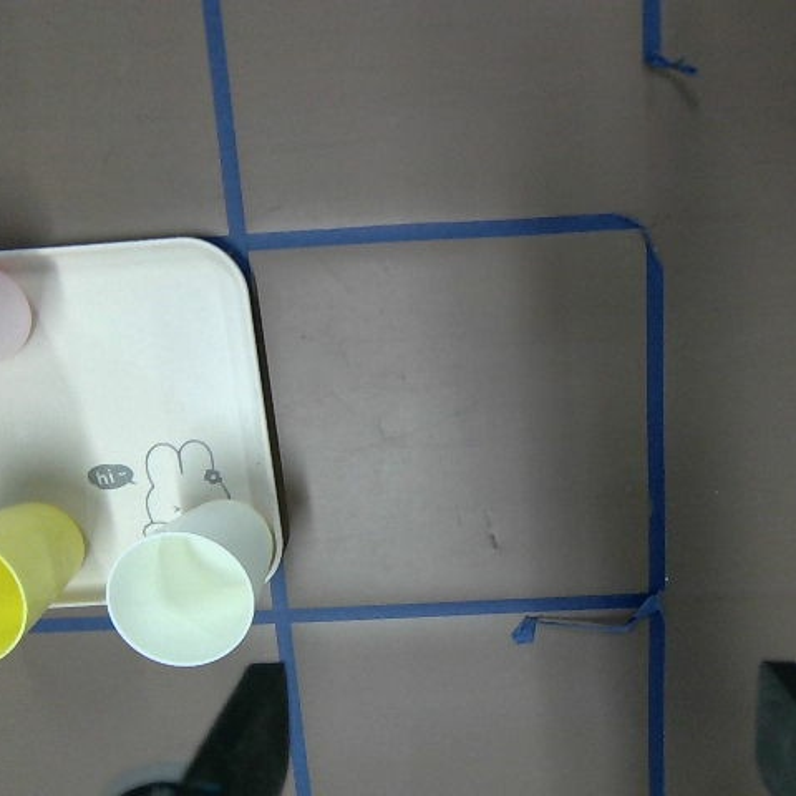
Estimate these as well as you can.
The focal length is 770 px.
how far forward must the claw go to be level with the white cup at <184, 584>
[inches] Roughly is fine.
12
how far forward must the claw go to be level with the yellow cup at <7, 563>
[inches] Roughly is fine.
9
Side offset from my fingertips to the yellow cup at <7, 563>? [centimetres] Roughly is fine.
25 to the left
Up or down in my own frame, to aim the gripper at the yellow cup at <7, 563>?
down
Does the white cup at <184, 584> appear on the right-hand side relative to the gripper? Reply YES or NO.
NO.
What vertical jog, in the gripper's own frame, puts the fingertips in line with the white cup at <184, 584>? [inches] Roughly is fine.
4 down
